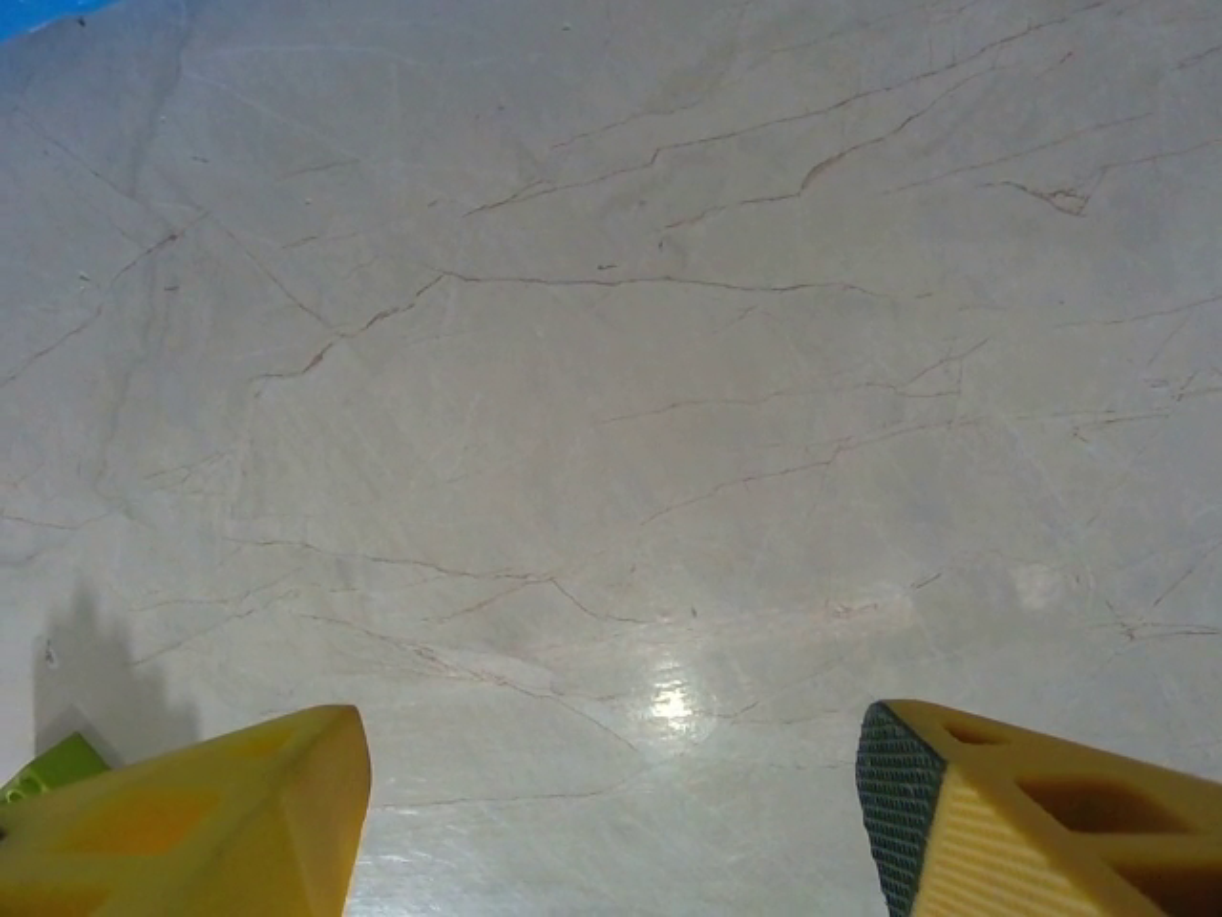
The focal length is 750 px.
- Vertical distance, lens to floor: 0.185 m
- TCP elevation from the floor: 0.106 m
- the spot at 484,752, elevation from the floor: 0.000 m
